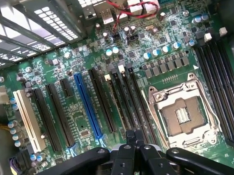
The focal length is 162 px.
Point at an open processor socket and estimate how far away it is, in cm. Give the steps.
Position in the image: (183, 116)
Endpoints: (173, 86), (193, 144)
Size in pixels = √((193 − 173)² + (144 − 86)²) = 61 px
Actual size ≈ 8.3 cm
Depth = focal length × actual size ÷ size in pixels = 162 × 8.3 ÷ 61 = 22.0 cm
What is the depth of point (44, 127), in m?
0.224
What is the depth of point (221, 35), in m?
0.201
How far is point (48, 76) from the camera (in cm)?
22.3
